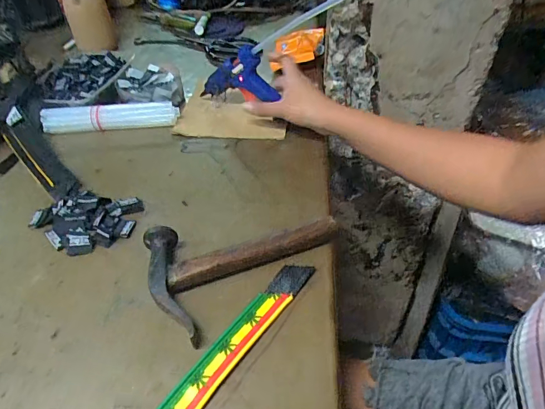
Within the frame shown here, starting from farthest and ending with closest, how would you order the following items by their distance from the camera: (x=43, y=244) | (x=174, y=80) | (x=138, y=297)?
(x=174, y=80)
(x=43, y=244)
(x=138, y=297)

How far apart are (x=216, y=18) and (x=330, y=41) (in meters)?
0.423

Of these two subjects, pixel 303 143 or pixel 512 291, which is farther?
pixel 512 291

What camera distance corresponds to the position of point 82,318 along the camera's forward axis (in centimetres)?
35.4

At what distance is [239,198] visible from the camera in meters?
0.466

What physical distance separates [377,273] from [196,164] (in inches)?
19.26

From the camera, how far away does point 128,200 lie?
45.0 centimetres

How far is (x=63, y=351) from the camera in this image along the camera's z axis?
328 millimetres

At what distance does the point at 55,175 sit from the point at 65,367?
0.267 m

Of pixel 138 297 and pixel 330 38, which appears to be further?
pixel 330 38

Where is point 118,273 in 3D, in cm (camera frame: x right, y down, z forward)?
(-15.3, 6.8, 39.0)

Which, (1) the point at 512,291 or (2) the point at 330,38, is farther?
(1) the point at 512,291

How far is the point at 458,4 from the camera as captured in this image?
0.455 meters

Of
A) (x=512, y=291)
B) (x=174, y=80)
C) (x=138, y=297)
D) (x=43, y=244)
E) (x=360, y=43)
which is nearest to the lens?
(x=138, y=297)

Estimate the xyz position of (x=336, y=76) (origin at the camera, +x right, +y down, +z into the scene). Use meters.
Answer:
(0.099, -0.198, 0.607)

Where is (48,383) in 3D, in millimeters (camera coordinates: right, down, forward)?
(-176, 140, 309)

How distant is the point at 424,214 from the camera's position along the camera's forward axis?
0.700 meters

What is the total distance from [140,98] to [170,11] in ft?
1.455

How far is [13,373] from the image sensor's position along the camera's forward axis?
316mm

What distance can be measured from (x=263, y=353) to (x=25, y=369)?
7.58 inches

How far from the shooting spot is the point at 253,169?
1.621 ft

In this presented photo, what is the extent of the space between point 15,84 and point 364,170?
0.559 metres

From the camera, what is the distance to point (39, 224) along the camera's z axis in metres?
0.435
